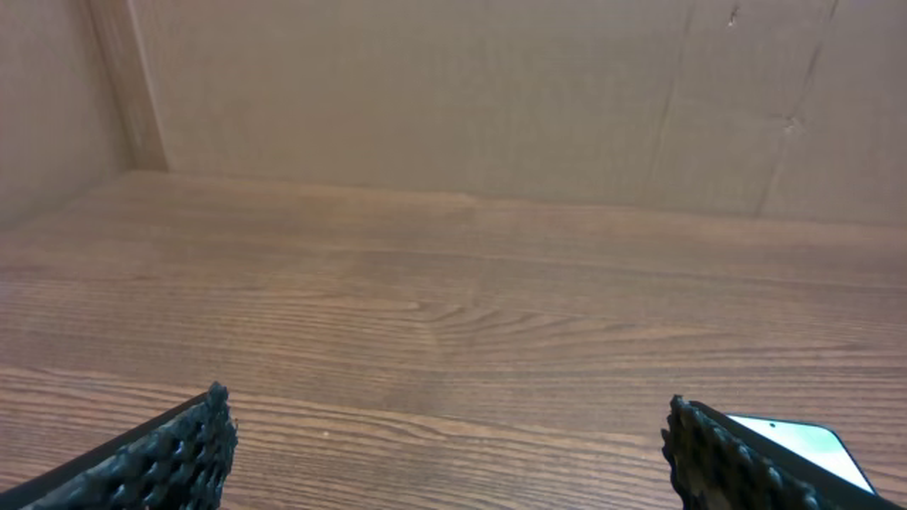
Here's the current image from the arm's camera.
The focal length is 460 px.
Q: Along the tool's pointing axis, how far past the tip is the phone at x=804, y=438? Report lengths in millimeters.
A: 134 millimeters
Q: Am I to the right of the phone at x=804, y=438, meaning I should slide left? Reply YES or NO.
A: NO
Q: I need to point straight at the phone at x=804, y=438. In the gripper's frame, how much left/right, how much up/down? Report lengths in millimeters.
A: right by 217 millimeters / down by 153 millimeters
